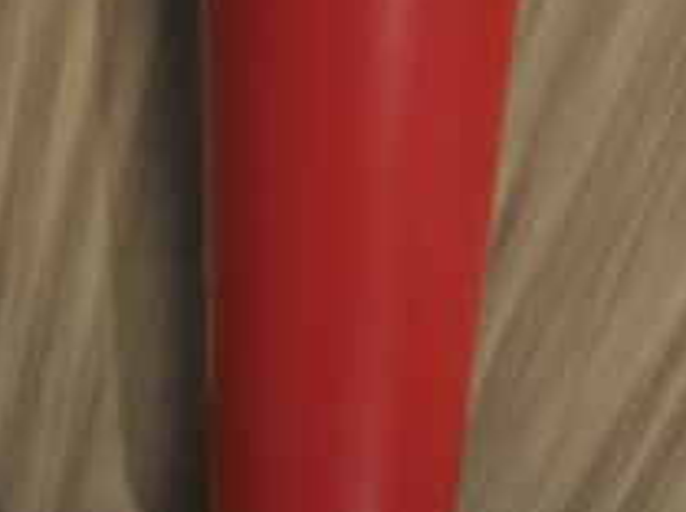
closer to camera (the spot at pixel 93,454 vs the marker located at 346,257) ... the marker located at 346,257
depth at the spot at pixel 333,431 ... 8.7 cm
measured depth of the spot at pixel 27,231 ... 10.2 cm
the spot at pixel 648,67 z-depth ... 9.2 cm
the spot at pixel 14,267 depth from viewpoint ... 10.4 cm
